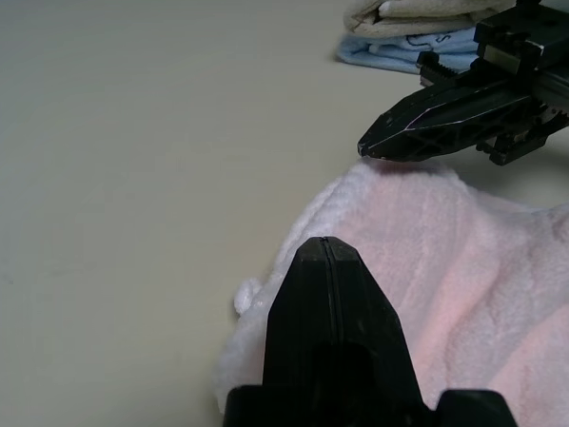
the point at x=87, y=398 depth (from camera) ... 168 millimetres.
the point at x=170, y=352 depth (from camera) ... 182 millimetres.
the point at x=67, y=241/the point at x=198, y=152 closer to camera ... The point at x=67, y=241.
